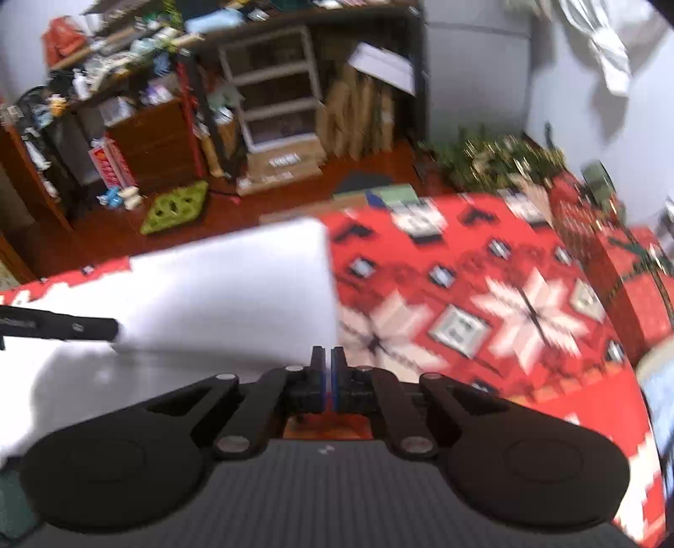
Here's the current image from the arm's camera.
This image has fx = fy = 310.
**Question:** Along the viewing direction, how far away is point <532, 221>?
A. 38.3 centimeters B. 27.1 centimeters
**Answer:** B.

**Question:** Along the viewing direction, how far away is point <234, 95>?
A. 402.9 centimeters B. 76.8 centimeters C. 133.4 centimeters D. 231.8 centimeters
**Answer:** C.

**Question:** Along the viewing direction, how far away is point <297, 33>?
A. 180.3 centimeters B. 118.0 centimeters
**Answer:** B.

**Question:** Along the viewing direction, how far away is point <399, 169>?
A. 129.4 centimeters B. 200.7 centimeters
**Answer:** A.

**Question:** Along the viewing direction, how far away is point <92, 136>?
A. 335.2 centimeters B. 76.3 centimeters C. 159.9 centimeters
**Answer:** C.

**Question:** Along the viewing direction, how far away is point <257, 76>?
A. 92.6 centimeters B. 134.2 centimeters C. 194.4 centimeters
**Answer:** B.

